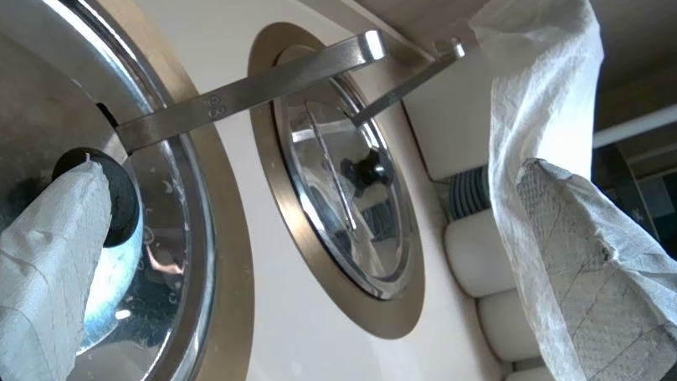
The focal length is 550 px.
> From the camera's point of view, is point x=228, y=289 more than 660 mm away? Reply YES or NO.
NO
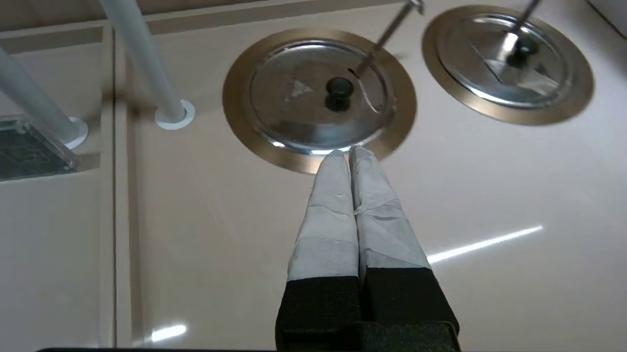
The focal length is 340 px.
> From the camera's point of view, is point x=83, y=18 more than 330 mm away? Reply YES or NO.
YES
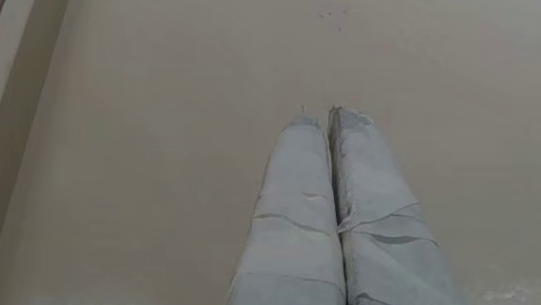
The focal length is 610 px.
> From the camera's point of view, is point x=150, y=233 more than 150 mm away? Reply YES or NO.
YES
